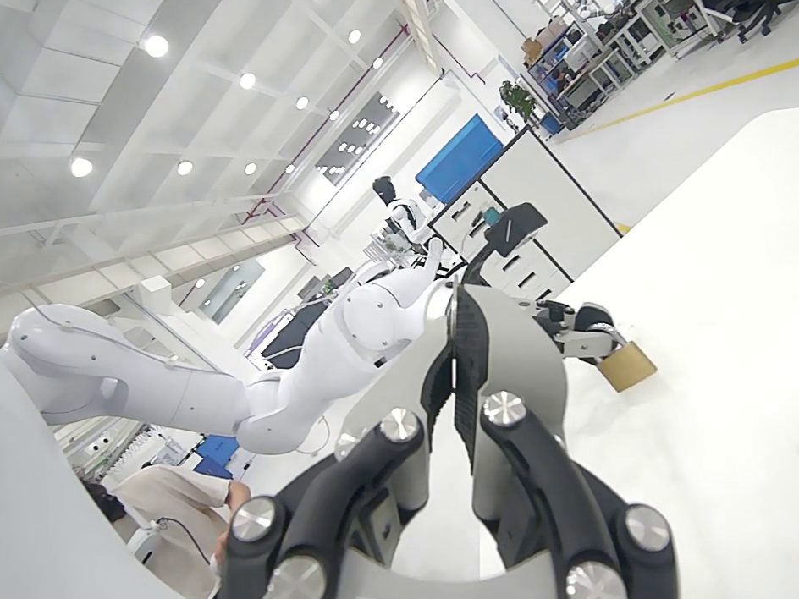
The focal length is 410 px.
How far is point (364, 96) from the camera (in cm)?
577.6
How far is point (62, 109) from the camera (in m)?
2.804
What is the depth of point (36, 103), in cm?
261.9
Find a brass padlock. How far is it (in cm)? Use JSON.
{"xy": [627, 366], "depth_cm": 37.6}
